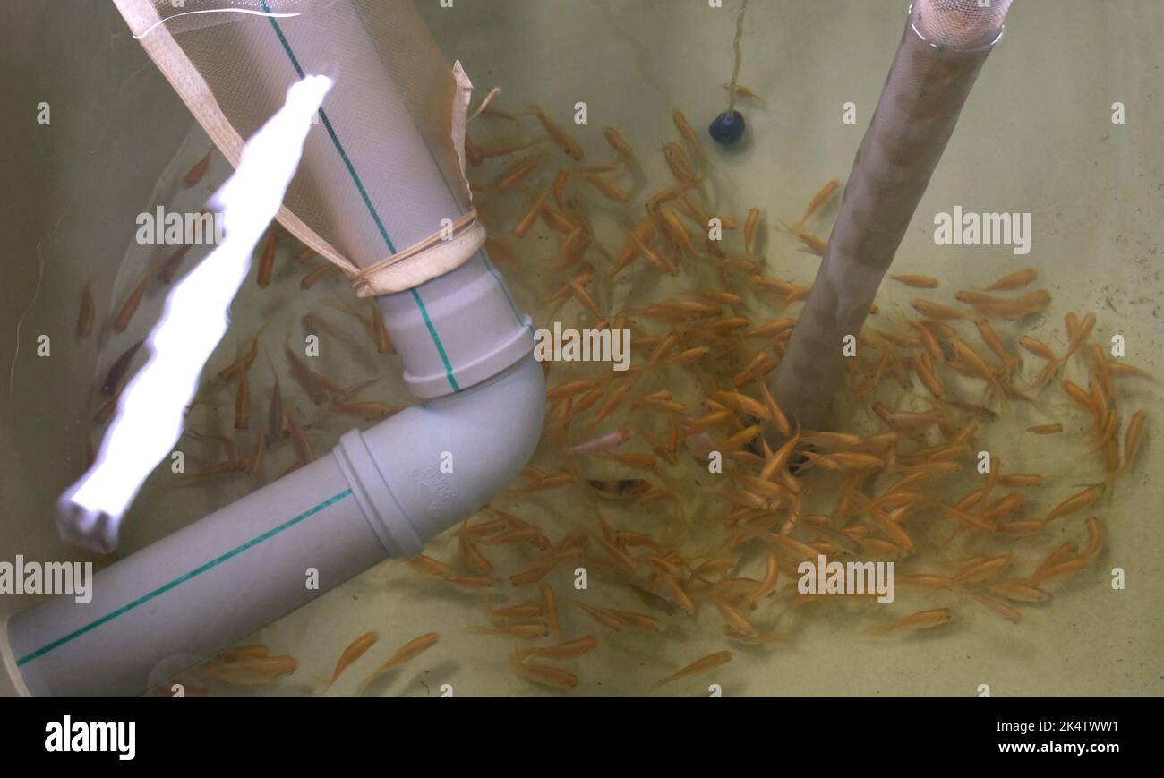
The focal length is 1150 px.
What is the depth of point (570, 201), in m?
1.11
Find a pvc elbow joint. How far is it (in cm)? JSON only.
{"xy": [455, 411], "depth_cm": 81.7}
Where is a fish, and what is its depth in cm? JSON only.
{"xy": [249, 670], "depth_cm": 94.2}
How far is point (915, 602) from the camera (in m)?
0.98
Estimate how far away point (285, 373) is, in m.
1.03
